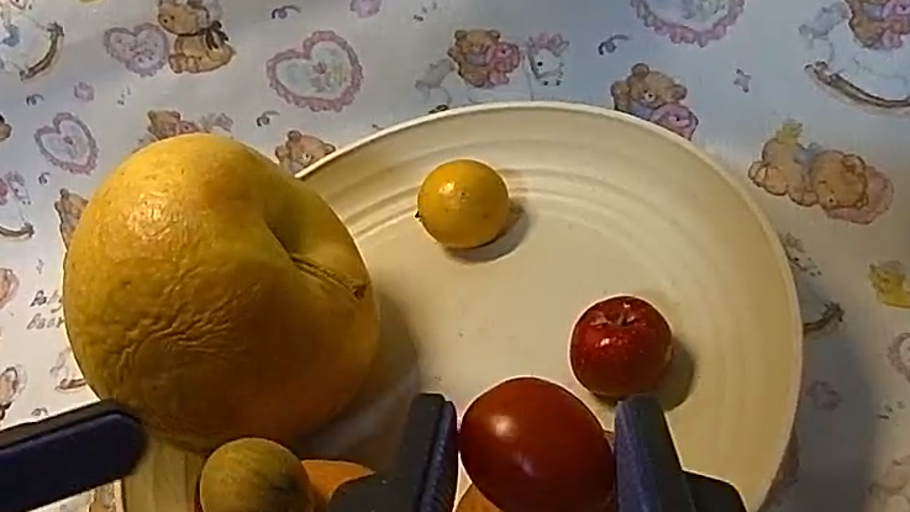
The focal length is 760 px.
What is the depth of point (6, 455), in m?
0.122
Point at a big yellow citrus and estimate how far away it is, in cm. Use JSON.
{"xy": [215, 289], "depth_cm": 15.5}
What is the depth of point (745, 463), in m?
0.153
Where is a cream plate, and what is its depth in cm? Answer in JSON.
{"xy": [659, 179], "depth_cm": 22.1}
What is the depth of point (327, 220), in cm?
20.4
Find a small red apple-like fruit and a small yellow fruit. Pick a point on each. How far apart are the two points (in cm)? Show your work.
Small red apple-like fruit: pixel (619, 346), depth ~ 18.4 cm
Small yellow fruit: pixel (462, 202), depth ~ 23.2 cm
Gap across the image ~ 5.6 cm
Depth gap = 23.2 - 18.4 = 4.8 cm
Distance = sqrt(gap across the image**2 + depth gap**2) = sqrt(5.6**2 + 4.8**2) = 7.4 cm
